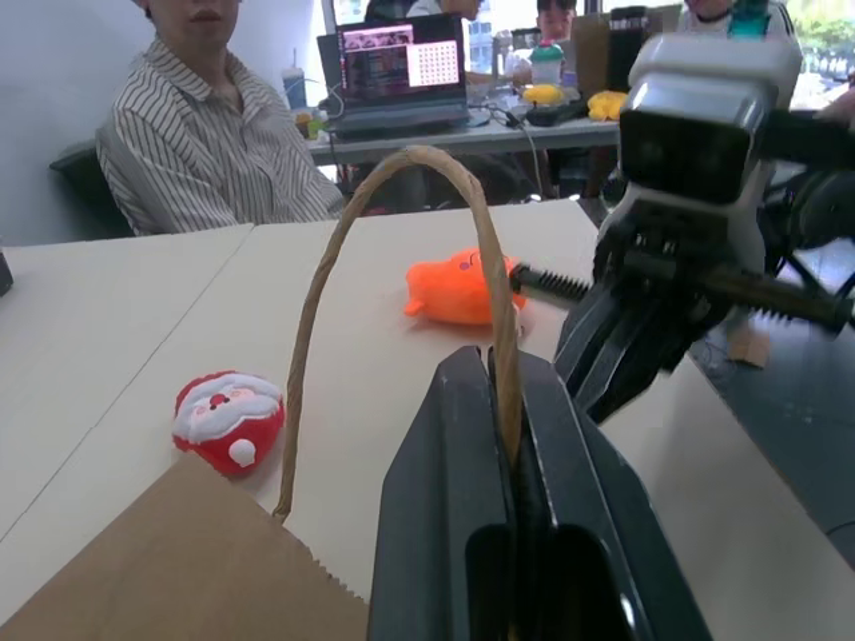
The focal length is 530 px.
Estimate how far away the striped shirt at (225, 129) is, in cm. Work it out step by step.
Physical span ≈ 32.9 cm
Edge pixels: (98, 141), (294, 124)
Apparent span = √((294 - 98)² + (141 - 124)²) = 197 px
Depth = focal length · physical span / apparent span = 530 · 32.9 / 197 = 88.5 cm
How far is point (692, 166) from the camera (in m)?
0.169
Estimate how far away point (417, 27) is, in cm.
119.8
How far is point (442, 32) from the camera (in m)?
1.199
